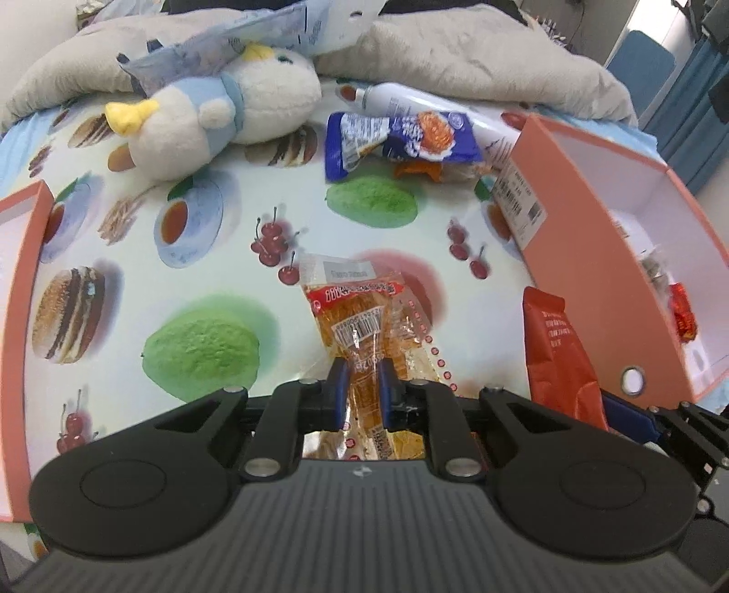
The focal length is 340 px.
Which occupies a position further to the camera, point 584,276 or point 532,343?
point 584,276

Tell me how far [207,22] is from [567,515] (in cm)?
66.7

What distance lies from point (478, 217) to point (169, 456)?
360 millimetres

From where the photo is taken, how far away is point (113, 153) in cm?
32.1

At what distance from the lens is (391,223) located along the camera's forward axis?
0.33 metres

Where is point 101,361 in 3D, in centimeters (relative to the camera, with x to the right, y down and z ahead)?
(-20.4, 5.8, 20.3)

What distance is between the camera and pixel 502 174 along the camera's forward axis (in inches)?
13.94

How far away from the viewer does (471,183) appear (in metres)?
0.39

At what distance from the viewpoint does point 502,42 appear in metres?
0.53

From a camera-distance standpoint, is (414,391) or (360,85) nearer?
(414,391)

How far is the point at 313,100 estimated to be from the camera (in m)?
0.33

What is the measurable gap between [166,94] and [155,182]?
10.0cm

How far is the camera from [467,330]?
0.28 meters

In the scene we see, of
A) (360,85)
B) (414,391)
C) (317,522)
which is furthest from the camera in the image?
(360,85)

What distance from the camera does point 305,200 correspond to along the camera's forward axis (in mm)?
324

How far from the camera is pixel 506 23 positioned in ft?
1.97

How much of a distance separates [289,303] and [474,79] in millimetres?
478

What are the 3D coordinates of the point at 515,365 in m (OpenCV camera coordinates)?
(0.130, 0.067, 0.266)

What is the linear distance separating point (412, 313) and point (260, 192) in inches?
8.59

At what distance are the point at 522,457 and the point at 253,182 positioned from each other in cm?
33.8

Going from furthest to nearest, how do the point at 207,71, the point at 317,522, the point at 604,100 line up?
the point at 604,100, the point at 207,71, the point at 317,522

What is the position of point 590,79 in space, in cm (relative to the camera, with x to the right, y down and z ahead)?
(50.7, -46.2, 52.8)

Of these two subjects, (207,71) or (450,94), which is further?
(450,94)
